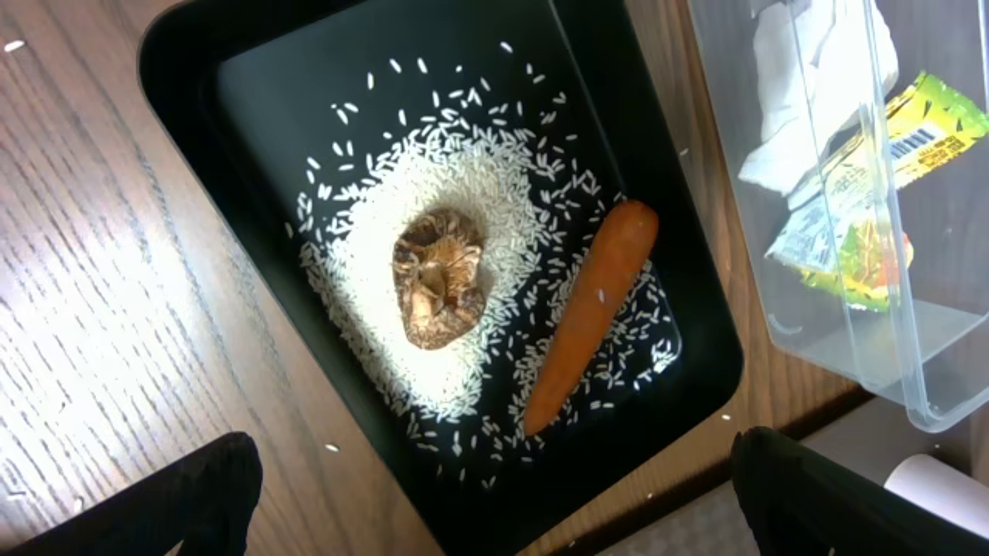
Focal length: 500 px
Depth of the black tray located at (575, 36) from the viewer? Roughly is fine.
25 cm.
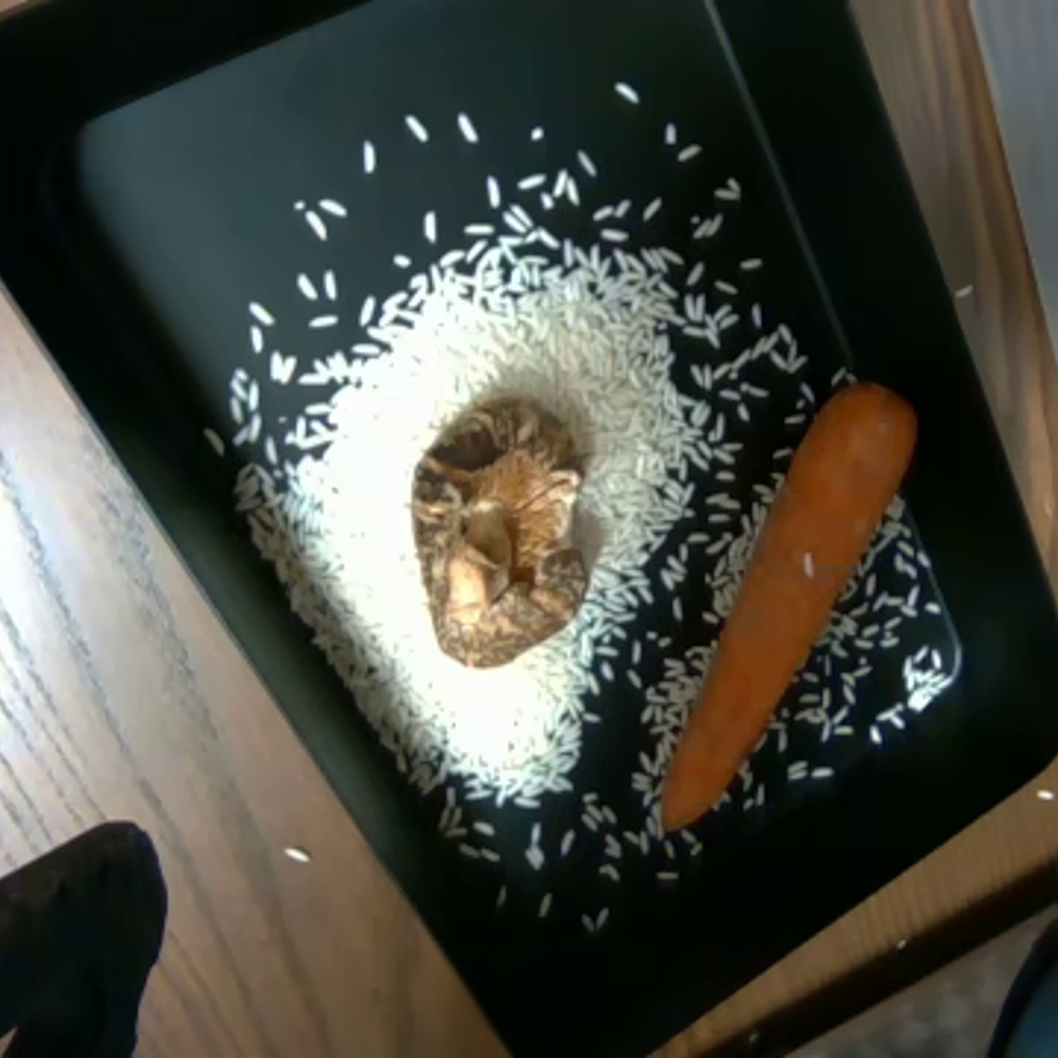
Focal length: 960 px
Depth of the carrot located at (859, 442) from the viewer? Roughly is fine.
25 cm.
